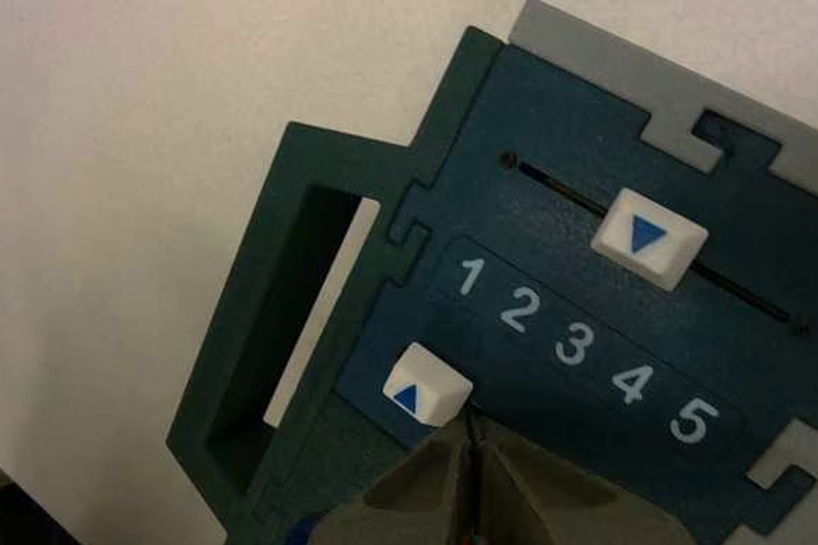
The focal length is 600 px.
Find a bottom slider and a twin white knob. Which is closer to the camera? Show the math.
Bottom slider: at (424, 387), depth ~ 13.9 cm
Twin white knob: at (648, 235), depth ~ 11.0 cm
Comparison: 11.0 < 13.9
Closer to the camera: twin white knob
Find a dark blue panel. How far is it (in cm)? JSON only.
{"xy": [743, 238], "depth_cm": 11.7}
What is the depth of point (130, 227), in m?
0.316
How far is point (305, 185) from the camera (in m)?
0.160
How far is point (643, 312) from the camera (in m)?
0.127
